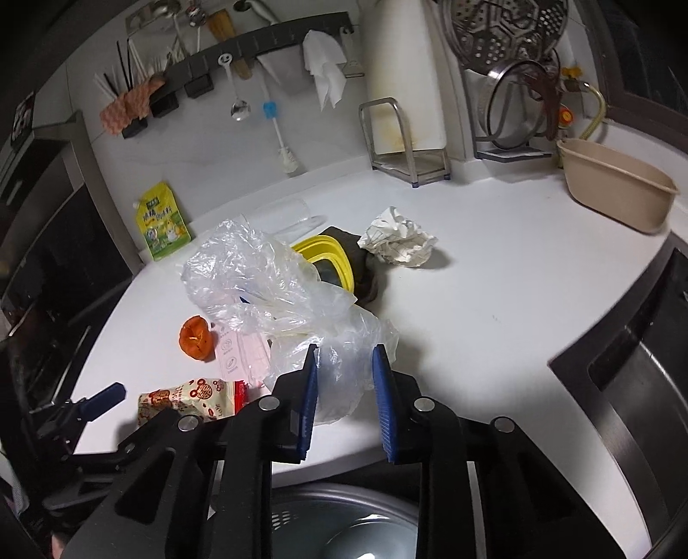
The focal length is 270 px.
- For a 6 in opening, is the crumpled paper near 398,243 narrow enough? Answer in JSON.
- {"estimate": true}
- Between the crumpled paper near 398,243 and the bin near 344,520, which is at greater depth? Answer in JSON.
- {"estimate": "crumpled paper"}
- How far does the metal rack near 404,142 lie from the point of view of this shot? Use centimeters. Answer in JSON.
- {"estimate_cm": 38.2}
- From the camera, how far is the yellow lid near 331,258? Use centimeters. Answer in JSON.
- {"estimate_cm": 21.1}
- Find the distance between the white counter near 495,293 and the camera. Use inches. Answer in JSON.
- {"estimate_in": 7.8}
